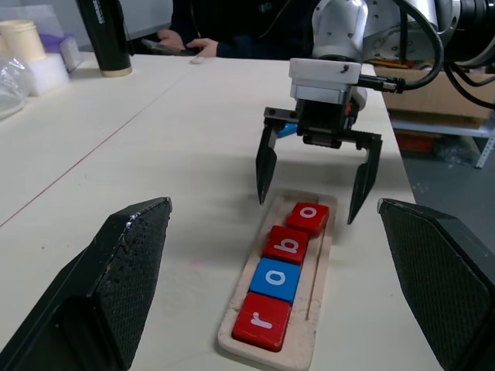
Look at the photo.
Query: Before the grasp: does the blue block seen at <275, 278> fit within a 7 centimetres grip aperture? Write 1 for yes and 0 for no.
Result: 1
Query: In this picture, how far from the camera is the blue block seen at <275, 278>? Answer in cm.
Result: 22.9 centimetres.
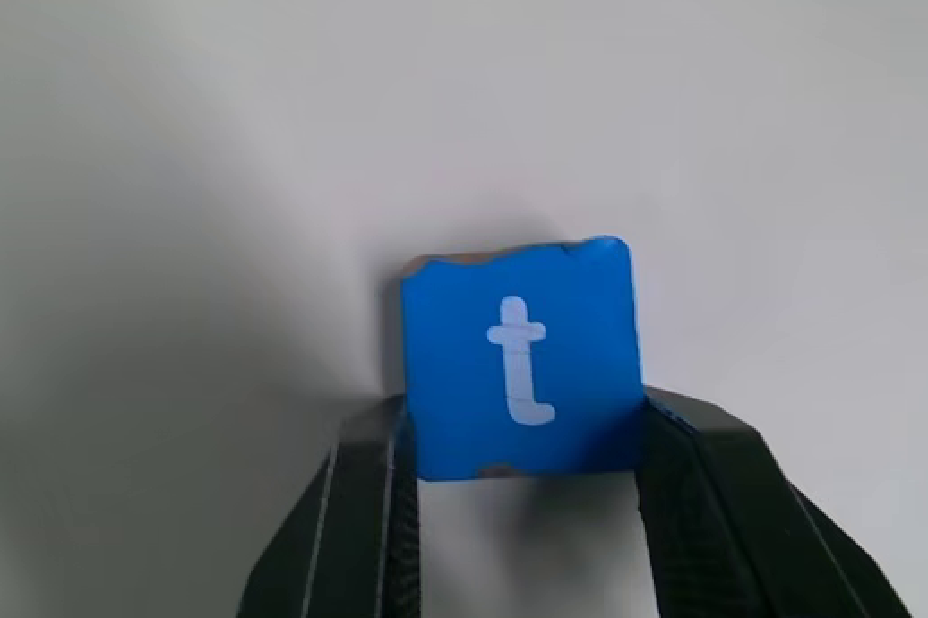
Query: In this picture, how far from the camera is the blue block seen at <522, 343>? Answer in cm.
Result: 9.5 centimetres.
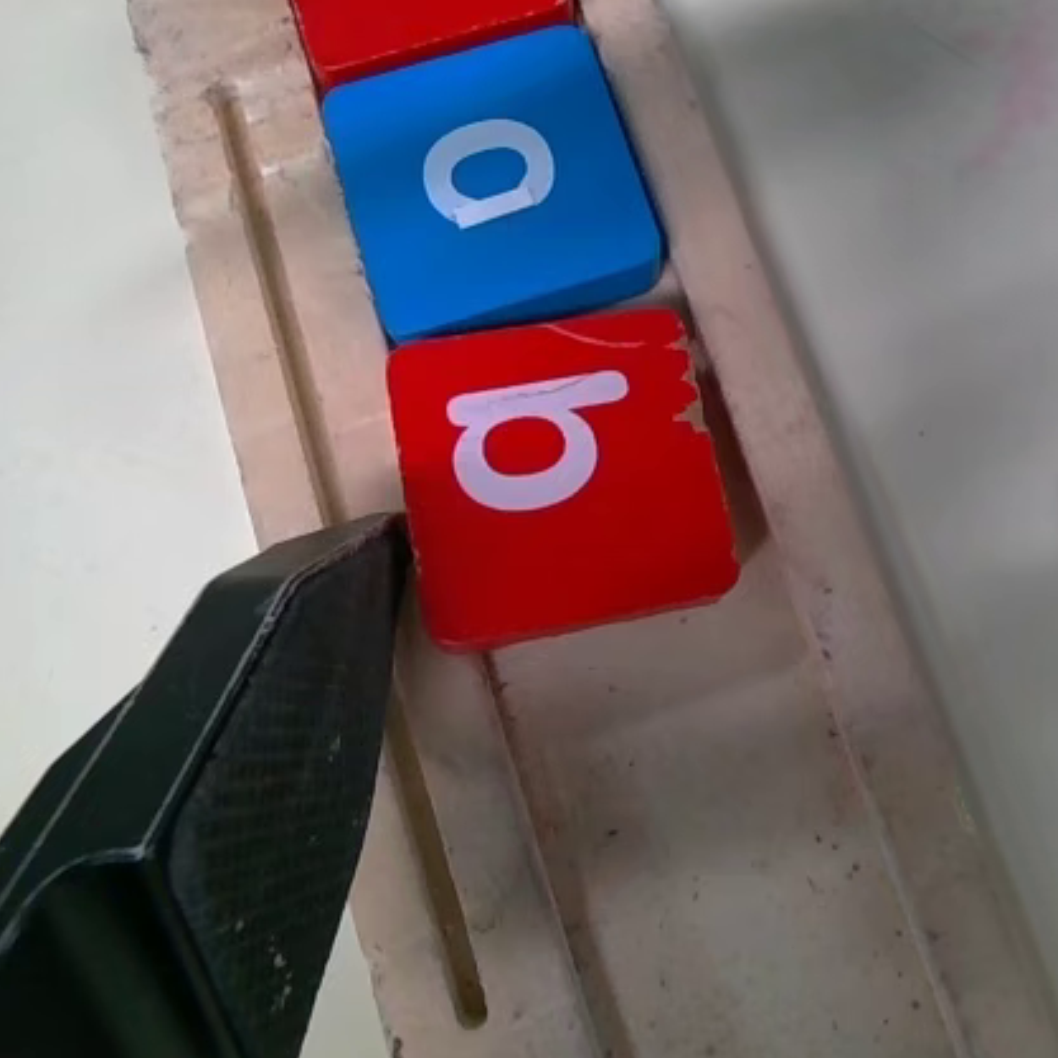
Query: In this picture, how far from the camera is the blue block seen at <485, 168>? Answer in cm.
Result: 11.5 centimetres.
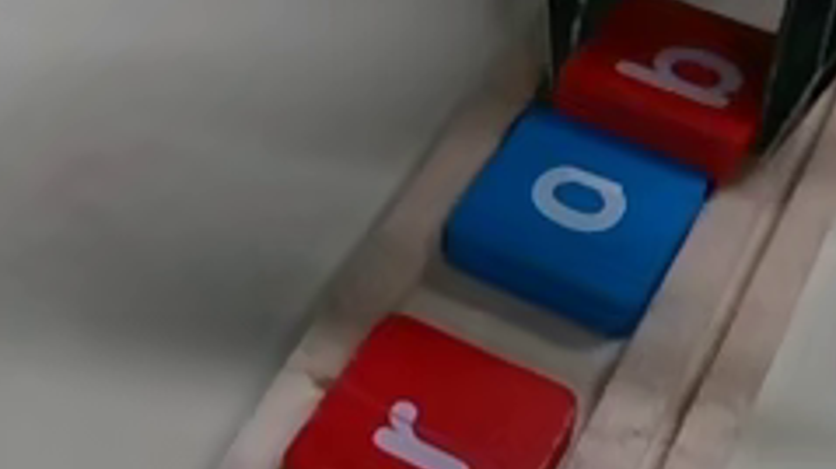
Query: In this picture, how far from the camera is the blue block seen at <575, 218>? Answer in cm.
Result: 22.1 centimetres.
